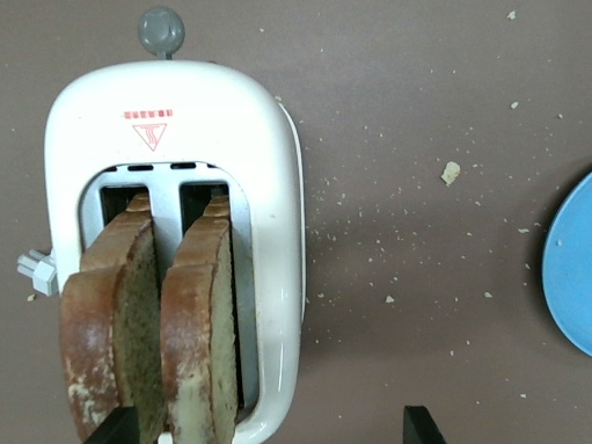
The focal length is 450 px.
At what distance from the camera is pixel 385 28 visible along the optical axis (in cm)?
36.6

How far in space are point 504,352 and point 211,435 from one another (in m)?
0.329

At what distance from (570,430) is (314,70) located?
41.3 centimetres

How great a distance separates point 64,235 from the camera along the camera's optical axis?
0.232 m

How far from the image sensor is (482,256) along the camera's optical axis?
0.393 meters

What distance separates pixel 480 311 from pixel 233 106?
0.299 meters

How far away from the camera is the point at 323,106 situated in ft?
1.235

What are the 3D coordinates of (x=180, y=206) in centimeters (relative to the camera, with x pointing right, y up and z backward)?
(-6.0, 0.8, -23.5)

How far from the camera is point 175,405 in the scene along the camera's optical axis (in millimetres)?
165

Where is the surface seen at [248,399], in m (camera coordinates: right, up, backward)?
(-0.027, -0.101, -0.251)

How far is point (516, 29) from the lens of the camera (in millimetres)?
365

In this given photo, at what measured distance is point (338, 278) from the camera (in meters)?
0.399

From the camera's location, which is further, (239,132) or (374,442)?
(374,442)

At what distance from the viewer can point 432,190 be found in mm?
385

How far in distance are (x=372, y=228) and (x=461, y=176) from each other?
0.087 meters

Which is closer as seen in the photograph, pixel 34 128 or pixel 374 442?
pixel 34 128

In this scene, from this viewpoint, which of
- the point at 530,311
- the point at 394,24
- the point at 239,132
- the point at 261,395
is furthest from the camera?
the point at 530,311

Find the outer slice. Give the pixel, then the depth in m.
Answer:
(108,332), 0.167 m
